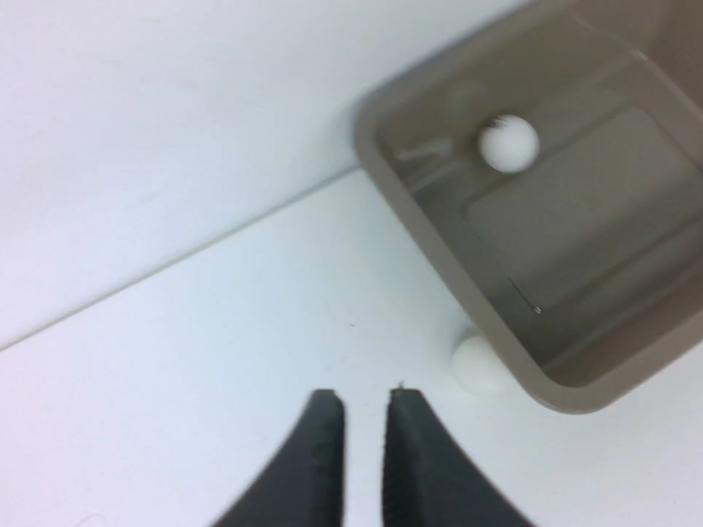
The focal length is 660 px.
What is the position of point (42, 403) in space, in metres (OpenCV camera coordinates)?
(-0.203, 0.092, 0.435)

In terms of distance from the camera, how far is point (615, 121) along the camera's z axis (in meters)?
0.515

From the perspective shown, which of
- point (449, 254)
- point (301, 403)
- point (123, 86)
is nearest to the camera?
point (123, 86)

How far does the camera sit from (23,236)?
1.153 feet

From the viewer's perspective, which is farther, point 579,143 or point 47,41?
point 579,143

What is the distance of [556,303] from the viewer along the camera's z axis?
463 mm

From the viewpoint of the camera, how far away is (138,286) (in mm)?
464

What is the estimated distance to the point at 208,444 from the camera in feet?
1.406

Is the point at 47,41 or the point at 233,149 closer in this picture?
the point at 47,41

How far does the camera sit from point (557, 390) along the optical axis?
1.163 ft

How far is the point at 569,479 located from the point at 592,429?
0.037m

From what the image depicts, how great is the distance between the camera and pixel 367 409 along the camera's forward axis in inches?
17.27

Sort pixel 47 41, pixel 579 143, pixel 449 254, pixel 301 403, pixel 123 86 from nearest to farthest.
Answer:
pixel 47 41 → pixel 123 86 → pixel 449 254 → pixel 301 403 → pixel 579 143

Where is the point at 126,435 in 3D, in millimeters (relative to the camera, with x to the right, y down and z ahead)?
(-146, 112, 429)

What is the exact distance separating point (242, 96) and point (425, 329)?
0.669 ft

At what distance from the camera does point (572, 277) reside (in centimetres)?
46.9

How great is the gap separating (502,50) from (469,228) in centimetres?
12.4

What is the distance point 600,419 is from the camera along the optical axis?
0.441 meters

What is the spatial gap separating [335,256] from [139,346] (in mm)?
148

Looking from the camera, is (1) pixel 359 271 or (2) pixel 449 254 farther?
(1) pixel 359 271

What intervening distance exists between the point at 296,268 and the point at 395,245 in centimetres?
7.3

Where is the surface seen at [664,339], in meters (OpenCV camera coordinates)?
(0.172, 0.042, 0.363)

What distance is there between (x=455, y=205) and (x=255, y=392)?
0.643ft
